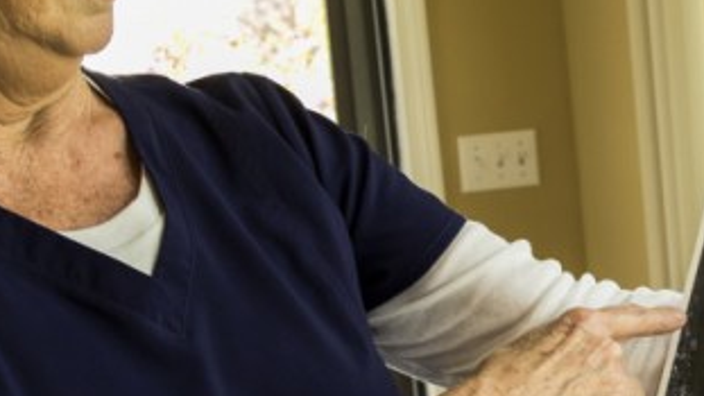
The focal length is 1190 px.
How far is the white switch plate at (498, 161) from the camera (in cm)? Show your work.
Opposite edges: (457, 165), (538, 158)
Actual size ≈ 17.5 cm
Size in the image = √((538 - 457)² + (165 - 158)²) = 81 px
Distance from the camera = focal length · actual size / size in the image = 1190 · 17.5 / 81 = 257.1 cm
